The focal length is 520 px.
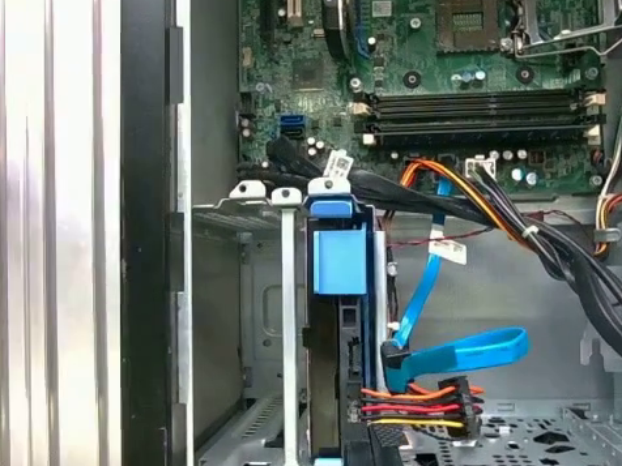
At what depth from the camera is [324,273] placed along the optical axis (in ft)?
0.693

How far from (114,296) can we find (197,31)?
0.698 feet

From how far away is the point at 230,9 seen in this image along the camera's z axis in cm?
35.4

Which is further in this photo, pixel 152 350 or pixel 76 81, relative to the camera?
pixel 76 81

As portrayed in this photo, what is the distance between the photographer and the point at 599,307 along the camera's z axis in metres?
0.234

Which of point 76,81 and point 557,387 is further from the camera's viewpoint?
point 76,81

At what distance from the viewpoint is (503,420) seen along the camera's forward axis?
33.2cm

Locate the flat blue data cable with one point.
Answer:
(458, 351)

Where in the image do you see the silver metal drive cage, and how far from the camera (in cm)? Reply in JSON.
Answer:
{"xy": [250, 321], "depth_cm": 37.2}

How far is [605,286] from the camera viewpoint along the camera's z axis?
0.839 feet

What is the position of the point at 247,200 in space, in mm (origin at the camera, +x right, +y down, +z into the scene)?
(-27, -14, 226)

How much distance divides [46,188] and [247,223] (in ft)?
0.636

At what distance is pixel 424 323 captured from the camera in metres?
0.359

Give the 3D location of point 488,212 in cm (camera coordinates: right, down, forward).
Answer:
(10.0, -1.2, 28.8)

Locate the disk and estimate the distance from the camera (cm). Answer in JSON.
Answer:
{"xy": [343, 346], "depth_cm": 21.4}

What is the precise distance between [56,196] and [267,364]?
0.680 ft

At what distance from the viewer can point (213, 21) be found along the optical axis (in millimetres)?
309

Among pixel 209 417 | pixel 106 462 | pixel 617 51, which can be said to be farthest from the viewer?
pixel 106 462

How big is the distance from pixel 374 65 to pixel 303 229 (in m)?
0.181

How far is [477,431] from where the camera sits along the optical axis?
0.210 meters
